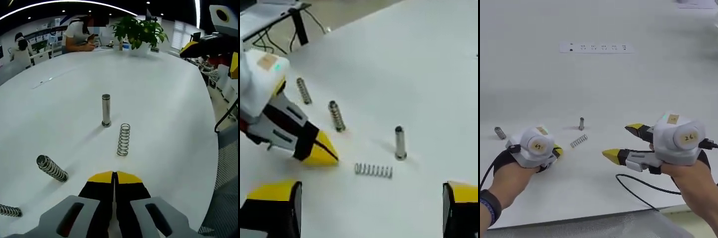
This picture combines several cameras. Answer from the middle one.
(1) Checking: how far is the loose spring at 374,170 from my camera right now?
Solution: Close to 288 millimeters.
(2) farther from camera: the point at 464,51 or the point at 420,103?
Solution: The point at 464,51 is farther.
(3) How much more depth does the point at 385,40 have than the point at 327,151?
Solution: 286 millimeters behind.
